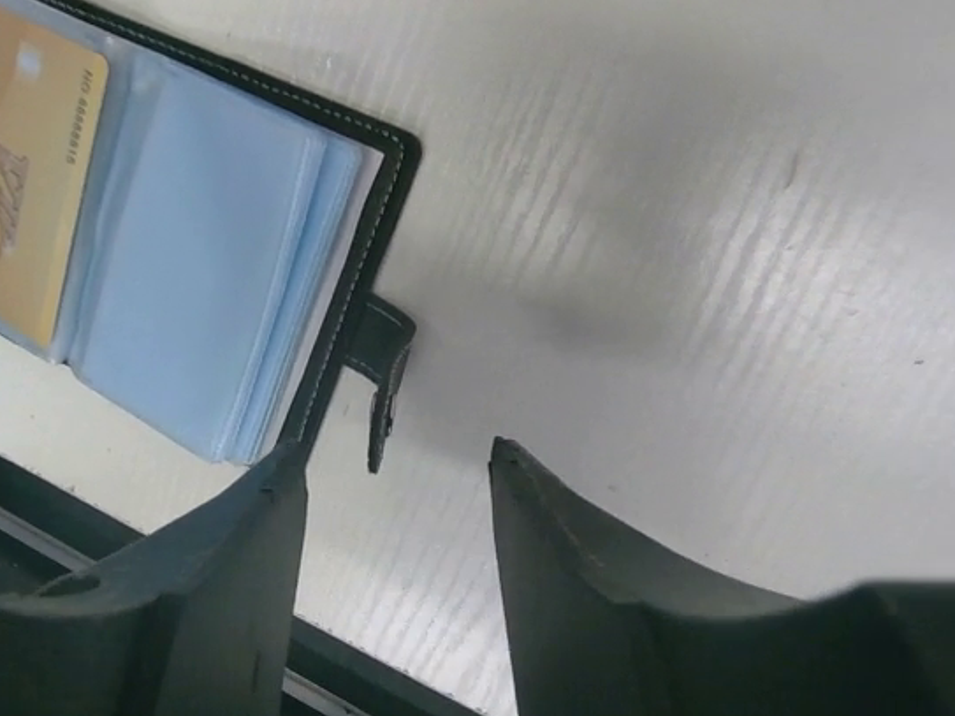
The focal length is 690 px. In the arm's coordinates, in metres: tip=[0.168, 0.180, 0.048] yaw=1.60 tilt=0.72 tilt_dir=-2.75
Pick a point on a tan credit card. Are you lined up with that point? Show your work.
Tan credit card: at (29, 88)
Going straight down, the gripper lands at: (438, 412)
Offset right in the picture ≈ -0.114 m
Offset up in the picture ≈ 0.085 m
Picture right, in the arm's axes = (cos(yaw), sin(yaw)) = (cos(1.60), sin(1.60)) = (-0.029, 1.000)
Picture up, in the arm's axes = (-sin(yaw), cos(yaw)) = (-1.000, -0.029)
Move = offset right × picture right + offset up × picture up = -0.114 × (-0.029, 1.000) + 0.085 × (-1.000, -0.029) = (-0.082, -0.116) m
New position = tip + move = (0.168, 0.180) + (-0.082, -0.116) = (0.086, 0.064) m
Length of the move = √((-0.082)² + (-0.116)²) = 0.142 m
Lined up (within 0.02 m)? 0.142 ≥ 0.02, so no
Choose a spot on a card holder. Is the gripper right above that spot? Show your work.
Card holder: at (185, 229)
Going straight down, the gripper lands at: (438, 412)
Offset right in the picture ≈ -0.067 m
Offset up in the picture ≈ 0.048 m
Picture right, in the arm's axes = (cos(yaw), sin(yaw)) = (cos(1.60), sin(1.60)) = (-0.029, 1.000)
Picture up, in the arm's axes = (-sin(yaw), cos(yaw)) = (-1.000, -0.029)
Move = offset right × picture right + offset up × picture up = -0.067 × (-0.029, 1.000) + 0.048 × (-1.000, -0.029) = (-0.046, -0.068) m
New position = tip + move = (0.168, 0.180) + (-0.046, -0.068) = (0.122, 0.112) m
Length of the move = √((-0.046)² + (-0.068)²) = 0.082 m
Lined up (within 0.02 m)? 0.082 ≥ 0.02, so no
